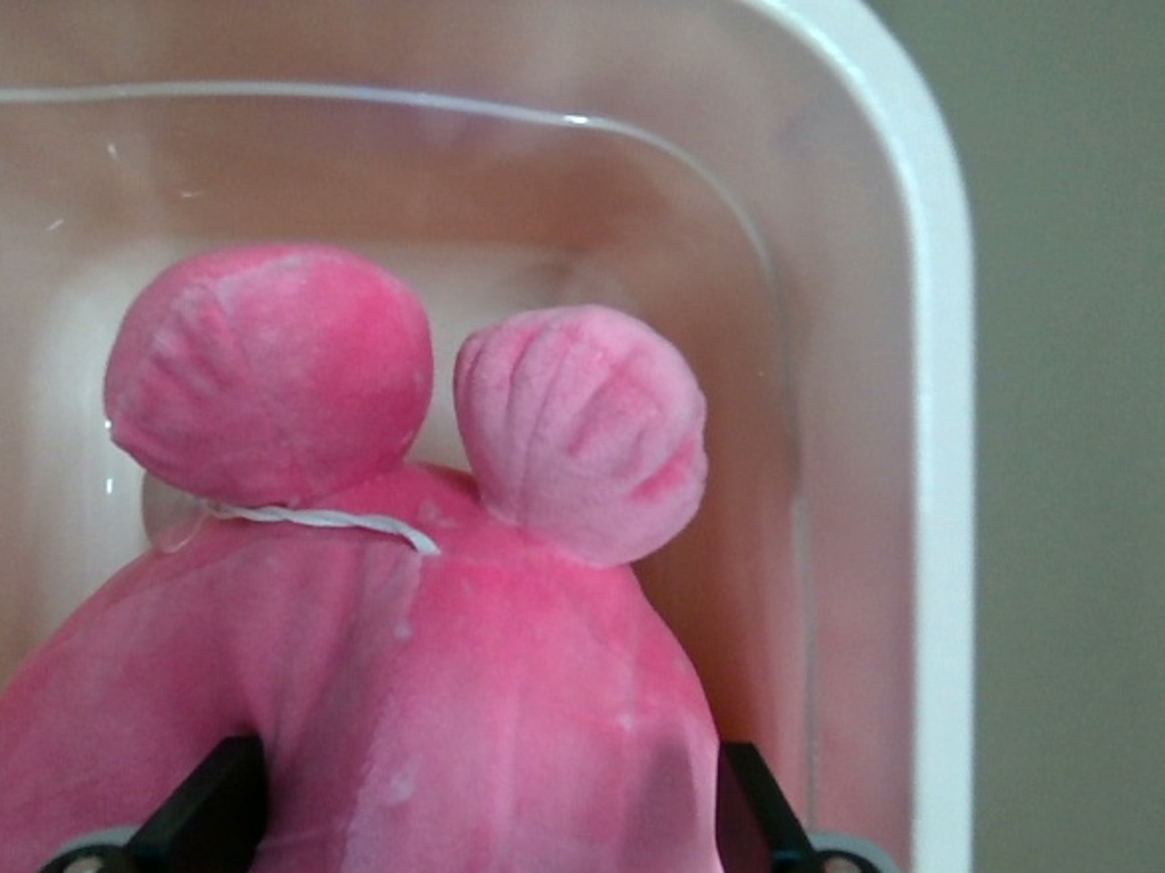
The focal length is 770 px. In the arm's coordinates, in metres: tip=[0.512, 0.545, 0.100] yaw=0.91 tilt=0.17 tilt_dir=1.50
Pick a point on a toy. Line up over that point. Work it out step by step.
Toy: pixel (466, 698)
Where the gripper would land: (499, 760)
Offset right in the picture: about -0.007 m
Offset up in the picture: about 0.020 m
Picture right, in the arm's axes = (cos(yaw), sin(yaw)) = (cos(0.91), sin(0.91)) = (0.614, 0.790)
Picture up, in the arm's axes = (-sin(yaw), cos(yaw)) = (-0.790, 0.614)
Move = offset right * picture right + offset up * picture up = -0.007 * (0.614, 0.790) + 0.020 * (-0.790, 0.614) = (-0.020, 0.007) m
Goal = tip + move = (0.512, 0.545) + (-0.020, 0.007) = (0.492, 0.552) m
Length of the move = sqrt((-0.020)^2 + 0.007^2) = 0.021 m
Lined up before the move (within 0.02 m)? 0.021 >= 0.02, so no
